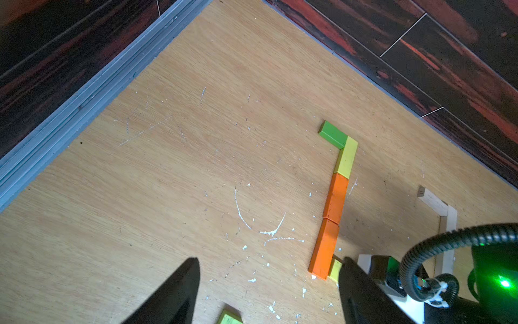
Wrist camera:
Prompt: which way to nudge the arm for the orange block located at <328, 235>, left or right
Response: right

Prompt: To get my fingers lined up with the yellow block located at <333, 267>, which way and how far do I move sideways (centimeters)? Round it.
Response: right by 12 cm

Prompt: How far does the hand need to go straight ahead to be even with the light green block located at <328, 132> (centimeters)? Round it.
Response: 31 cm

Prompt: Are my finger tips less than 46 cm off from the yellow-green block located at <348, 152>?
Response: yep

